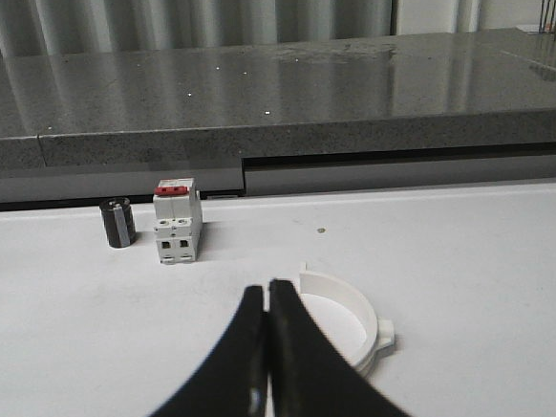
> Tell me how much more distant point column 515, row 7 is than point column 498, row 329. Give it in metres.
Point column 515, row 7 sits 0.684 metres further back.
> Depth order question: does point column 477, row 212 come after point column 510, row 343 going away from the camera?
yes
> Work out whether point column 386, row 382 or point column 526, row 193 is the more distant one.
Point column 526, row 193, it's more distant.
> Tell me how far into the scene point column 501, row 340 sits, measured from the camera. Give it in metres.
Roughly 0.360 metres.
